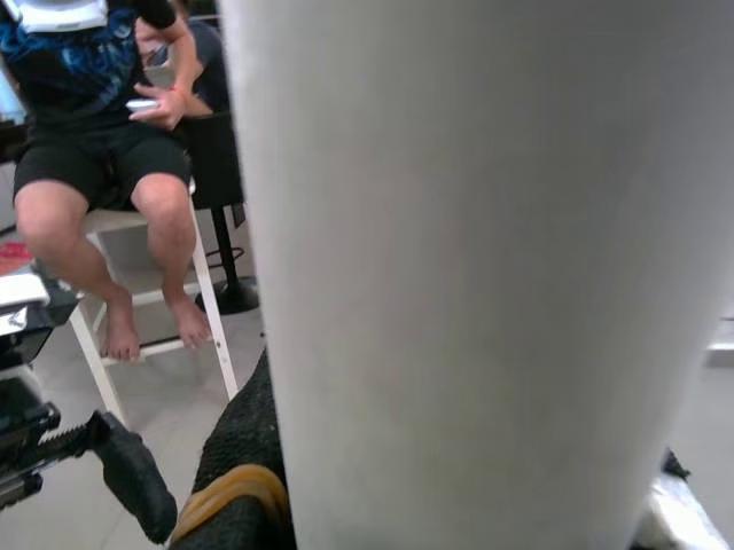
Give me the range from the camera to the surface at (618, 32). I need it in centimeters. 4.0
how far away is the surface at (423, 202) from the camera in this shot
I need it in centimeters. 4.5
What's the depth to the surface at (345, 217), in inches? 1.9
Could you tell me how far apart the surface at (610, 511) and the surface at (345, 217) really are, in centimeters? 5.3
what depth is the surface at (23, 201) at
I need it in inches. 35.3
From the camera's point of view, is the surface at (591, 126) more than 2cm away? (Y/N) Y
